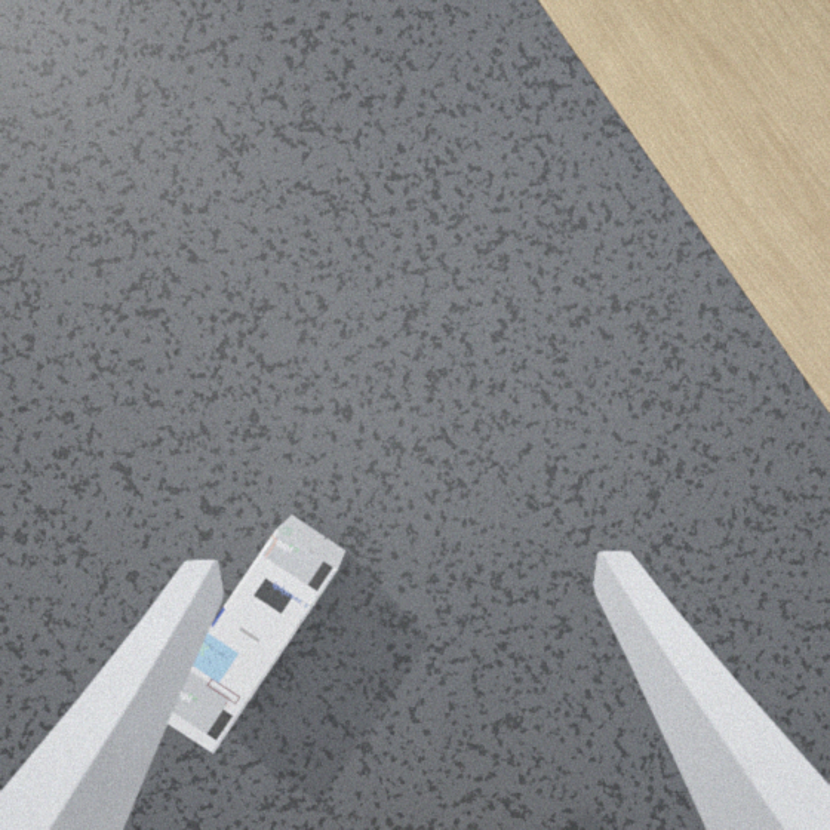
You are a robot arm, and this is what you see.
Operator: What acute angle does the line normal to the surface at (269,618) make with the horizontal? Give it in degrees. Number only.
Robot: 90
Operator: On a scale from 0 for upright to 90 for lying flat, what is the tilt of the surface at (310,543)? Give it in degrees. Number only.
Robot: 1
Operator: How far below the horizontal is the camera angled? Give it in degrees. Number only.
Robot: 89
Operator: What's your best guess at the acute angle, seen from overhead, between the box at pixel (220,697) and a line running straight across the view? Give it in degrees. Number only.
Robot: 56
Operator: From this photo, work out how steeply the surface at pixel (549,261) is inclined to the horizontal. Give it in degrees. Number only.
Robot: 0
